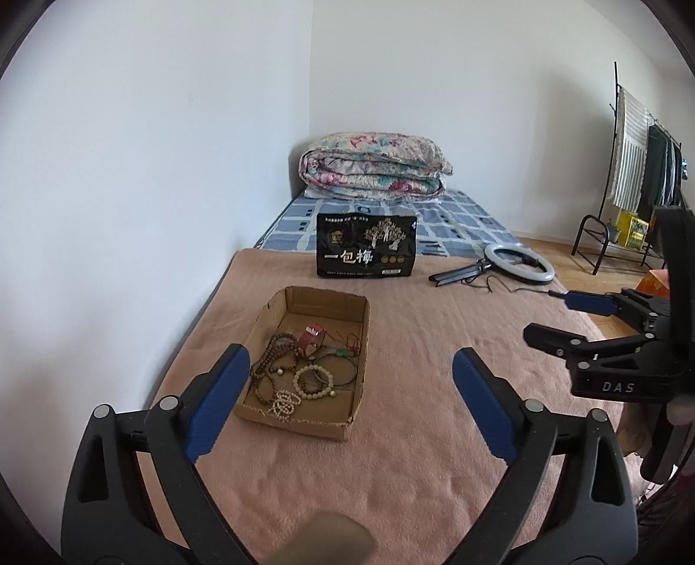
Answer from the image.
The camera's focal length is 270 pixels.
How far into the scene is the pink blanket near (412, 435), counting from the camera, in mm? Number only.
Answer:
309
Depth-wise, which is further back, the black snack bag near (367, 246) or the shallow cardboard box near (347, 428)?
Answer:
black snack bag
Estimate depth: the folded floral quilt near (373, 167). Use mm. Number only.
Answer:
1181
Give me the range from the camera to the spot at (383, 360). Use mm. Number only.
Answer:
426
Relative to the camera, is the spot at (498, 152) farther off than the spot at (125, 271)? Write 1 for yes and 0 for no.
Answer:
1
